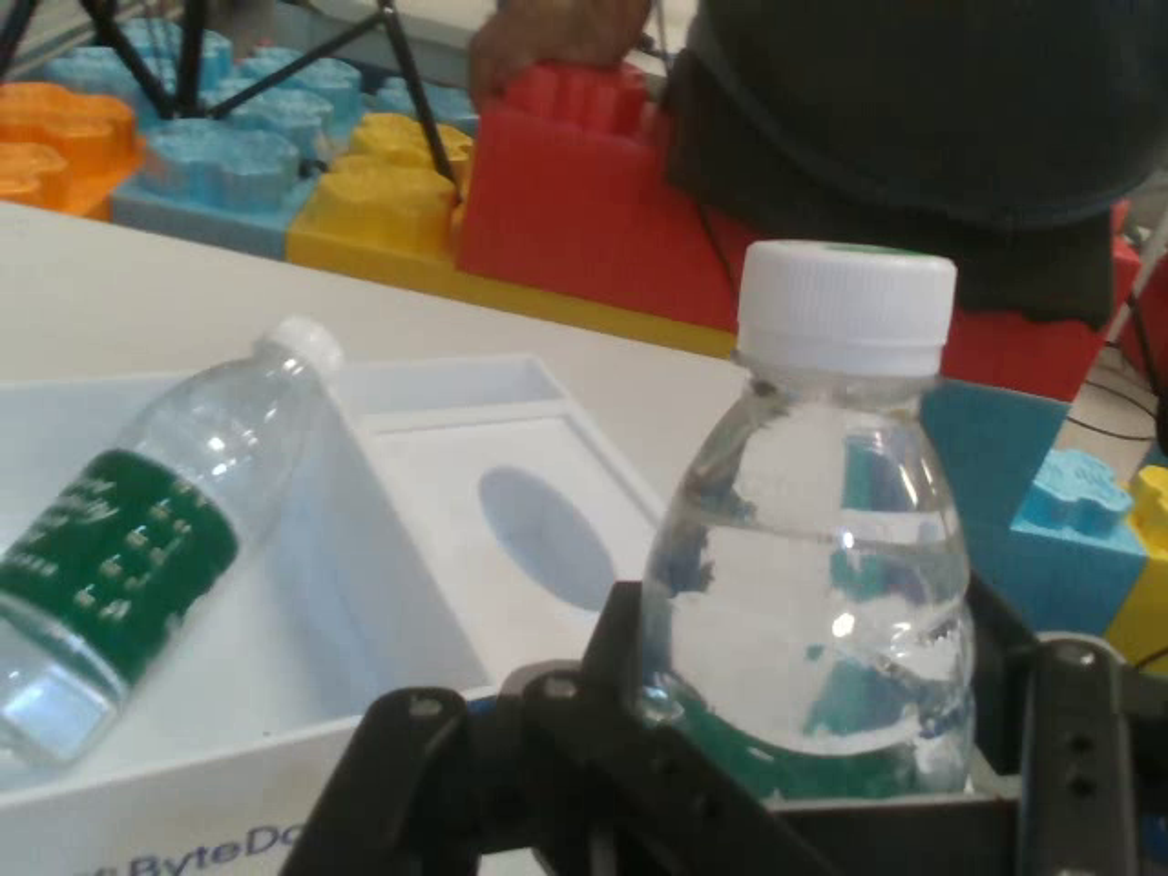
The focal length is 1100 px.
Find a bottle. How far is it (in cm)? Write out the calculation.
Location: (103, 579)
Opposite edges: (74, 480), (208, 590)
Span in pixels = sqrt((208 - 74)^2 + (590 - 480)^2) = 173 px
Actual span: about 5.7 cm
Distance from the camera = focal length * actual span / span in pixels = 1100 * 5.7 / 173 = 36.2 cm
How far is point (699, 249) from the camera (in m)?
0.98
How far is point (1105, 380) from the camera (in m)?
2.53
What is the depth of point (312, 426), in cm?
45.1
